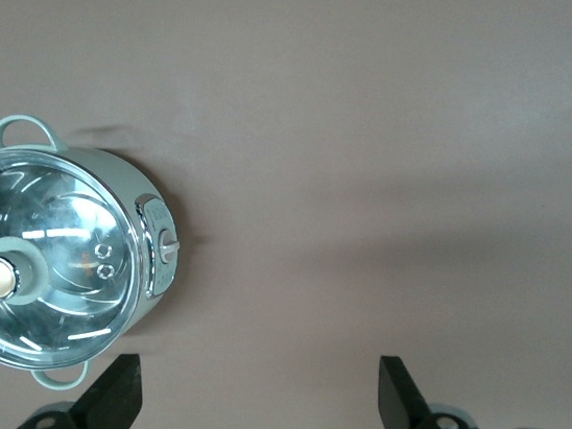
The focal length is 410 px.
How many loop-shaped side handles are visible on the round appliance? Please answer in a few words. Two loop-shaped handles
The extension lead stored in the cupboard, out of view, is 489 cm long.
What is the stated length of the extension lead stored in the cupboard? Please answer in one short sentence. The extension lead is 489 cm long.
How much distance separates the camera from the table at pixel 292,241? about 55.6 cm
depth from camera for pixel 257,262 about 56.2 cm
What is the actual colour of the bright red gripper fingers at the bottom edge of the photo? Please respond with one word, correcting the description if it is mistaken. Black
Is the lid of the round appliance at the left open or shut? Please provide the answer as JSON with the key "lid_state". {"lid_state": "shut"}
